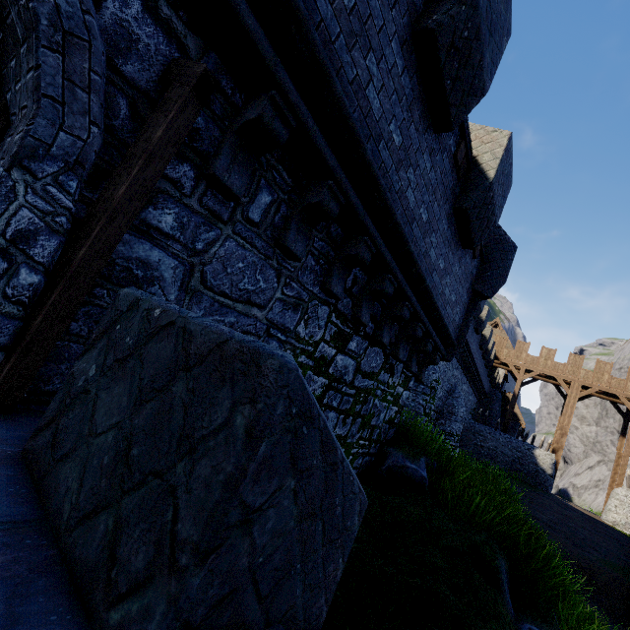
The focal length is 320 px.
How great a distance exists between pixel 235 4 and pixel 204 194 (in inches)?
49.1

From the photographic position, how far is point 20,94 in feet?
6.40

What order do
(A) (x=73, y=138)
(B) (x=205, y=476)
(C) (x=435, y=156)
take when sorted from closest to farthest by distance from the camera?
1. (B) (x=205, y=476)
2. (A) (x=73, y=138)
3. (C) (x=435, y=156)

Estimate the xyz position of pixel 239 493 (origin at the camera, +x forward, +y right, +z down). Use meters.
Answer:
(0.93, -0.22, 0.53)

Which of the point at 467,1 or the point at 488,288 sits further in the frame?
the point at 488,288

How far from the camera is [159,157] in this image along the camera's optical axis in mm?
2168

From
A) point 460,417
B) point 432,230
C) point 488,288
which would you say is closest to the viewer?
point 432,230

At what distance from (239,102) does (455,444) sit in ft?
83.9

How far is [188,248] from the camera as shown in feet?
8.68

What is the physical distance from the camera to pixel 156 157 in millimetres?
2141

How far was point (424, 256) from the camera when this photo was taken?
5.39 metres

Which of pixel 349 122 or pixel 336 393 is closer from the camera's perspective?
pixel 349 122

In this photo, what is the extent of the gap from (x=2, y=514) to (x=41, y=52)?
2227 mm

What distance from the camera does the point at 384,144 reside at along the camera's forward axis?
12.0ft

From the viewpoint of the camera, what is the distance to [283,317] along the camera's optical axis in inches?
147

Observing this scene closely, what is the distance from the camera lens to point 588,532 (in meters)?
16.5

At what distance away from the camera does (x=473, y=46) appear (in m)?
3.82

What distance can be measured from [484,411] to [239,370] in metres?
42.6

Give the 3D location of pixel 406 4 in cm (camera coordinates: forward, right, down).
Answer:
(336, 97, -331)

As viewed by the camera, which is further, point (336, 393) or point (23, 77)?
point (336, 393)

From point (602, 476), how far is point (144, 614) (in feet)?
221

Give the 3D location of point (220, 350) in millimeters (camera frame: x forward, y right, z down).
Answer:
(1153, -344, 132)

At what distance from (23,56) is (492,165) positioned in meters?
6.47
